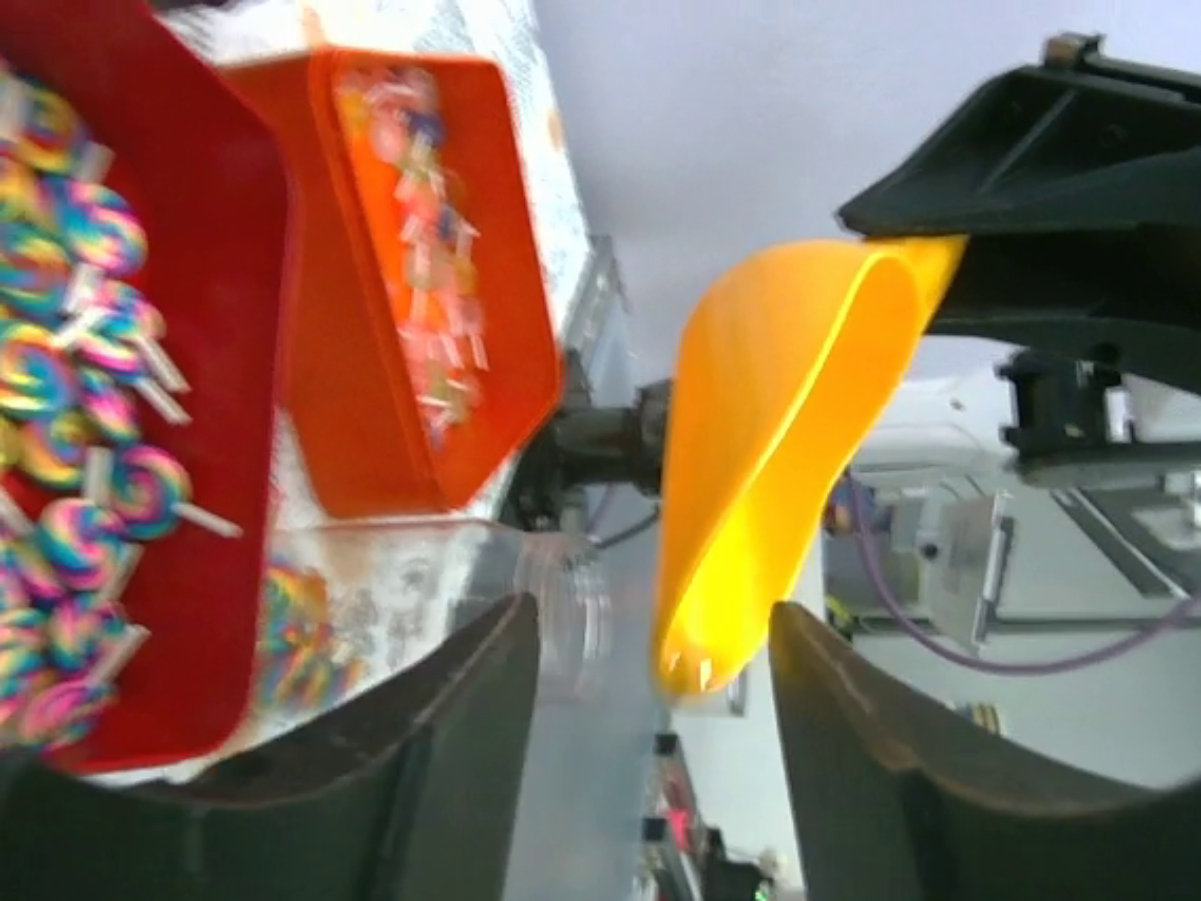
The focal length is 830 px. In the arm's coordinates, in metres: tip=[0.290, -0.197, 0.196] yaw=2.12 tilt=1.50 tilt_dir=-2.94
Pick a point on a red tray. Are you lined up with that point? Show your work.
Red tray: at (199, 169)
Where the gripper would land if it went straight down: left of the image
Gap right in the image ~ 0.020 m
Gap up in the image ~ 0.148 m
Image right, in the arm's axes = (cos(yaw), sin(yaw)) = (cos(2.12), sin(2.12)) = (-0.522, 0.853)
Image up, in the arm's axes = (-sin(yaw), cos(yaw)) = (-0.853, -0.522)
Move = gap right * image right + gap up * image up = 0.020 * (-0.522, 0.853) + 0.148 * (-0.853, -0.522) = (-0.137, -0.060) m
New position = tip + move = (0.290, -0.197) + (-0.137, -0.060) = (0.153, -0.257) m
Distance to move = sqrt((-0.137)**2 + (-0.060)**2) = 0.150 m
Lined up (within 0.02 m)? 0.150 >= 0.02, so no
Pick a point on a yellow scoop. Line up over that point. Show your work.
Yellow scoop: at (798, 342)
Where the gripper would land if it went straight down: left of the image
Gap right in the image ~ -0.007 m, ignoring height (the point only appears right of the landing spot because of the viewpoint)
Gap up in the image ~ 0.049 m
Image right, in the arm's axes = (cos(yaw), sin(yaw)) = (cos(2.12), sin(2.12)) = (-0.522, 0.853)
Image up, in the arm's axes = (-sin(yaw), cos(yaw)) = (-0.853, -0.522)
Move = gap right * image right + gap up * image up = -0.007 * (-0.522, 0.853) + 0.049 * (-0.853, -0.522) = (-0.038, -0.032) m
New position = tip + move = (0.290, -0.197) + (-0.038, -0.032) = (0.252, -0.229) m
Distance to move = sqrt((-0.038)**2 + (-0.032)**2) = 0.050 m
Lined up before moving (within 0.02 m)? 0.050 >= 0.02, so no
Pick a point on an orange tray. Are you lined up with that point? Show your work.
Orange tray: at (376, 463)
Where the gripper would land if it went straight down: left of the image
Gap right in the image ~ 0.137 m
Gap up in the image ~ 0.100 m
Image right, in the arm's axes = (cos(yaw), sin(yaw)) = (cos(2.12), sin(2.12)) = (-0.522, 0.853)
Image up, in the arm's axes = (-sin(yaw), cos(yaw)) = (-0.853, -0.522)
Move = gap right * image right + gap up * image up = 0.137 * (-0.522, 0.853) + 0.100 * (-0.853, -0.522) = (-0.157, 0.065) m
New position = tip + move = (0.290, -0.197) + (-0.157, 0.065) = (0.133, -0.132) m
Distance to move = sqrt((-0.157)**2 + 0.065**2) = 0.170 m
Lined up (within 0.02 m)? 0.170 >= 0.02, so no
